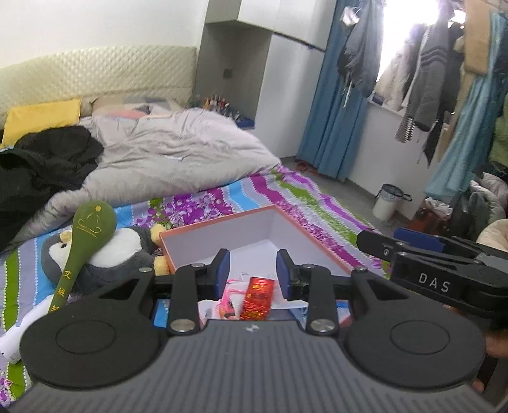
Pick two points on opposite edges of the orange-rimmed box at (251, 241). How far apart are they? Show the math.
Real span ≈ 34.7 cm
Endpoints: (163, 246), (316, 239)
Span in pixels = √((316 − 163)² + (246 − 239)²) = 153 px
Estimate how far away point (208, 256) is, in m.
0.590
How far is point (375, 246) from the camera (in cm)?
18.0
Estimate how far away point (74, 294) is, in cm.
38.2
